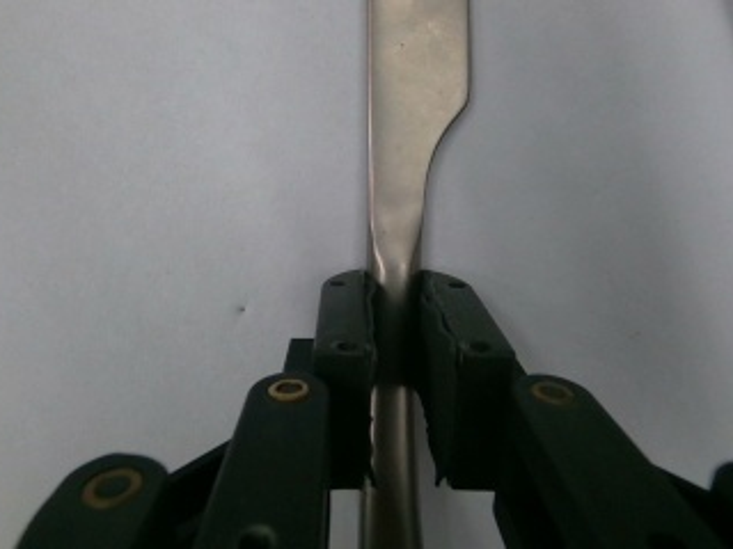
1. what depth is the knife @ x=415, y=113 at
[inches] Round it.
3 inches
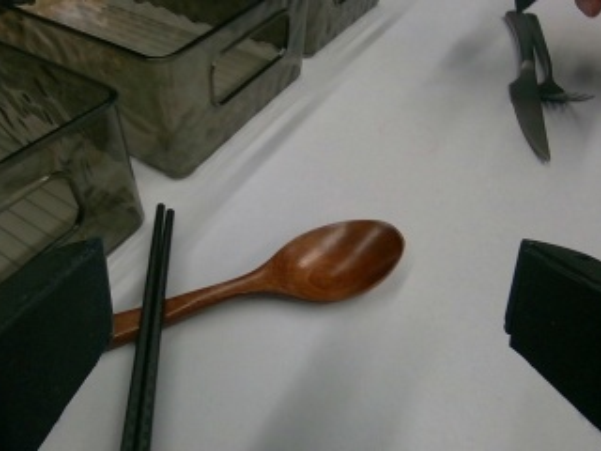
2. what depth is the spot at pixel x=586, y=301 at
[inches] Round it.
3 inches
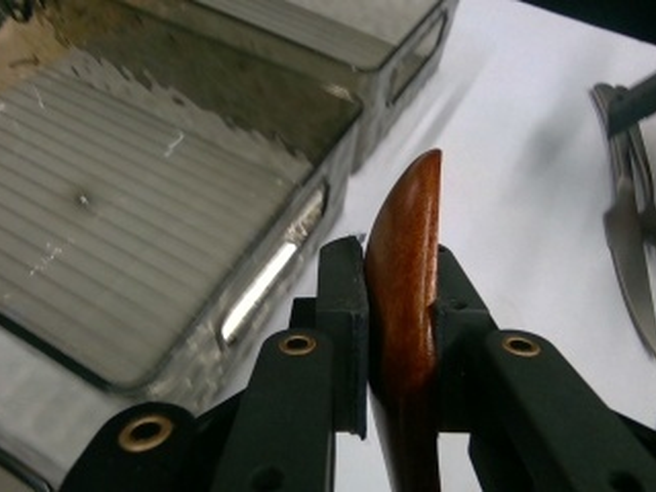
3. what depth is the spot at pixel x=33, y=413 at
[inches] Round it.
7 inches
